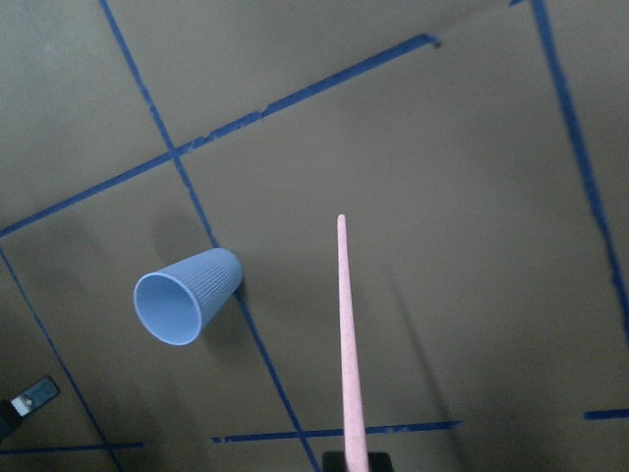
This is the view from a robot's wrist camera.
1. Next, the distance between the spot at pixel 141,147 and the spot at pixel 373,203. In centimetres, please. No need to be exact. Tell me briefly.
Looks like 29 cm.
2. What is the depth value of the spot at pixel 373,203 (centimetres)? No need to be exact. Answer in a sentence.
That's 46 cm.
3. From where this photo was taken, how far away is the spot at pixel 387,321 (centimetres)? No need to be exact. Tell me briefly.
50 cm from the camera.
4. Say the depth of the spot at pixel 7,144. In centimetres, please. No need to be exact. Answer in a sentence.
I'd say 63 cm.
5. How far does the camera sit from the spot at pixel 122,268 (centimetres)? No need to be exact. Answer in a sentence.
It's 63 cm away.
